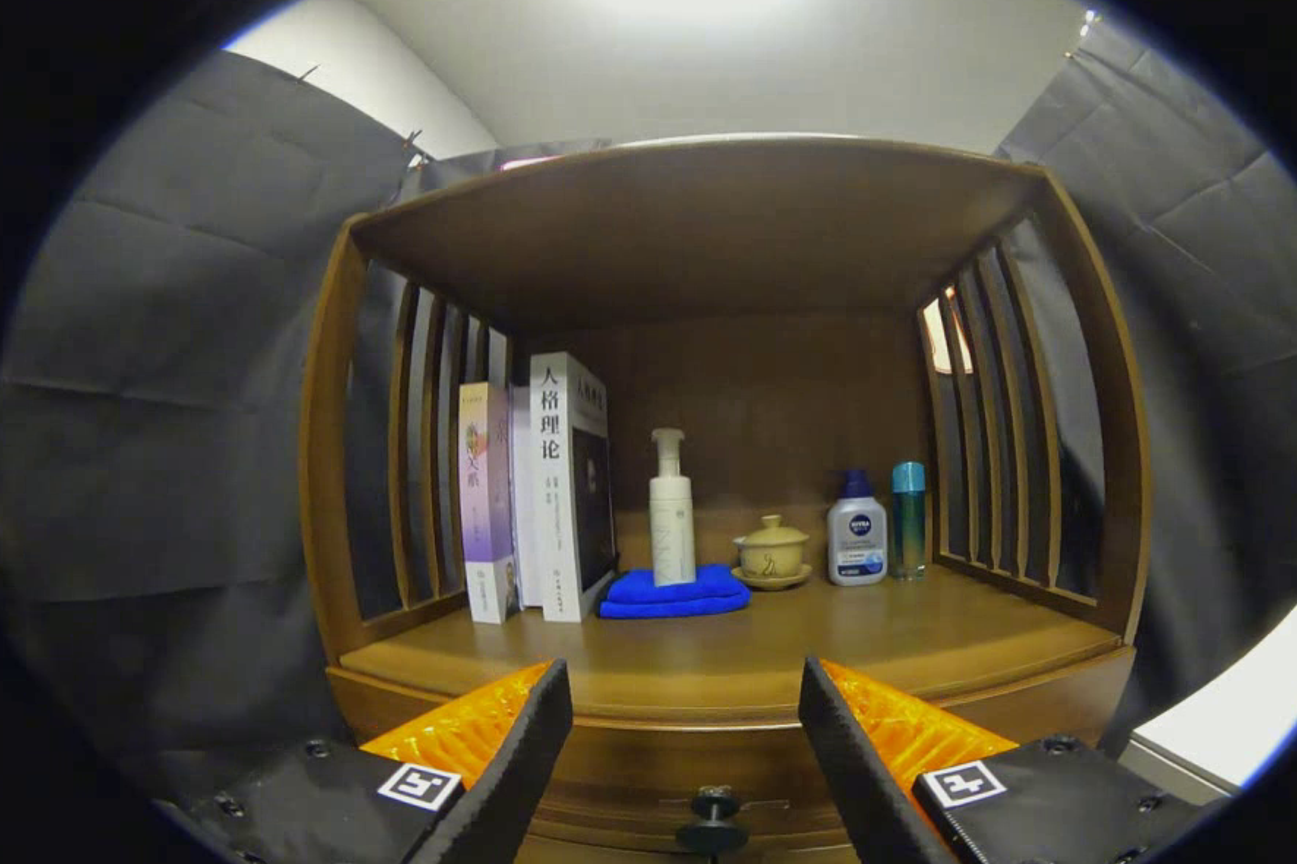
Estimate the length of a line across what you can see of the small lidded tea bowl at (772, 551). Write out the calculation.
Actual size ≈ 7.4 cm
Edge pixels: (737, 552), (808, 552)
Apparent size = 808 − 737 = 71 px
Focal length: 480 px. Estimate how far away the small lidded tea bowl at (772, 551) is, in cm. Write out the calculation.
Distance = focal length × actual size ÷ apparent size = 480 × 7.4 ÷ 71 = 50.0 cm
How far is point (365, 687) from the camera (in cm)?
23.1
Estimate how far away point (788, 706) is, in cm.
22.3
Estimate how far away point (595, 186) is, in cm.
27.8
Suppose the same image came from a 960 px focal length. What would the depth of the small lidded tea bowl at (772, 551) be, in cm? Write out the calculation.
Distance = focal length × actual size ÷ apparent size = 960 × 7.4 ÷ 71 = 100.1 cm
